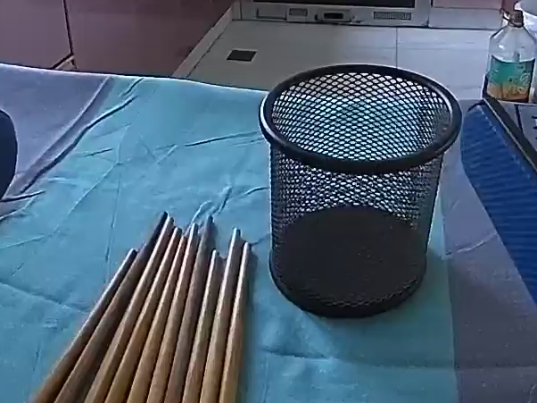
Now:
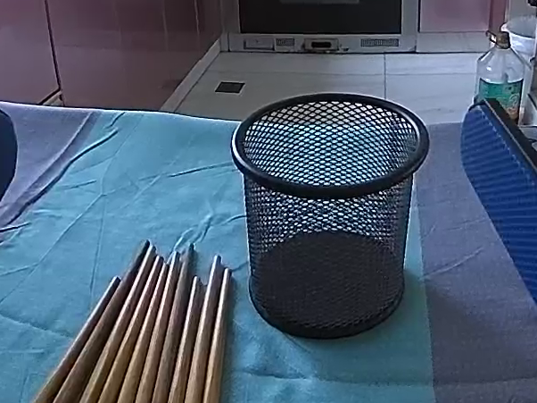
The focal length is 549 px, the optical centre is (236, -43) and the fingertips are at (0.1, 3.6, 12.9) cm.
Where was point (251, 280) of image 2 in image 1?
[271, 255]
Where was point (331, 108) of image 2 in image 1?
[360, 80]
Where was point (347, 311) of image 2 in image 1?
[369, 290]
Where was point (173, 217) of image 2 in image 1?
[191, 188]
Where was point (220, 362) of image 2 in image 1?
[239, 340]
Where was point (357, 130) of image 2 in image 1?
[385, 103]
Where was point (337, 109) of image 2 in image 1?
[366, 81]
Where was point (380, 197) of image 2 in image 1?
[407, 173]
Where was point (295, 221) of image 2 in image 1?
[323, 195]
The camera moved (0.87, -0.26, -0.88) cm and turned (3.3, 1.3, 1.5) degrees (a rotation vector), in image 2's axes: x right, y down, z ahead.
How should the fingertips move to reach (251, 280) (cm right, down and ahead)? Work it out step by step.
Same point in image 1: (271, 255)
Lens distortion: too large to triangulate
Estimated depth ~ 23.6 cm
Right of the camera ~ 0.7 cm
Down from the camera ~ 15.8 cm
From the fingertips = (right, down, depth) - fingertips = (0.7, 15.8, 23.6) - (0.1, 3.6, 12.9) = (0.6, 12.2, 10.7) cm
Is that point where the fingertips would close? no
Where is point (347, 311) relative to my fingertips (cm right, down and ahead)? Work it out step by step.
Same point in image 1: (369, 290)
Lens distortion: too large to triangulate
Estimated depth ~ 21.0 cm
Right of the camera ~ 5.1 cm
Down from the camera ~ 16.2 cm
From the fingertips = (right, down, depth) - fingertips = (5.1, 16.2, 21.0) - (0.1, 3.6, 12.9) = (5.0, 12.6, 8.1) cm
Is that point where the fingertips would close? no
